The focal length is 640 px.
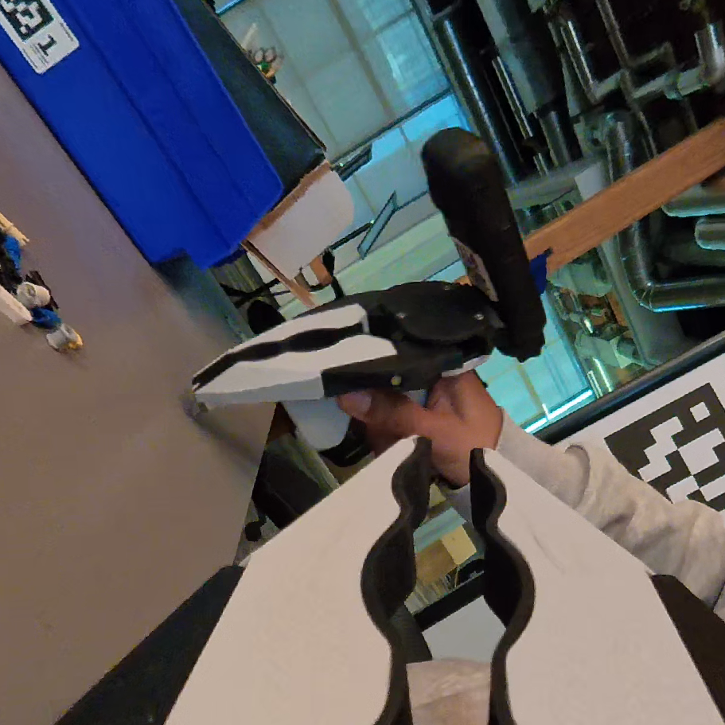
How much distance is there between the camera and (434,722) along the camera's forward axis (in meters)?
0.229

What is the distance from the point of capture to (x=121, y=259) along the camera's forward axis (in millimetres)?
422

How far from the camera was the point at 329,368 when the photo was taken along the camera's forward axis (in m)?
0.328

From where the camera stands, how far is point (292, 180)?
511 mm

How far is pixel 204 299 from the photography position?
1.840 feet

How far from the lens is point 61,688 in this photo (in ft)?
0.480

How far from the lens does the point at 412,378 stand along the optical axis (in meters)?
0.328

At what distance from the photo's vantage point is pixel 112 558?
202 millimetres
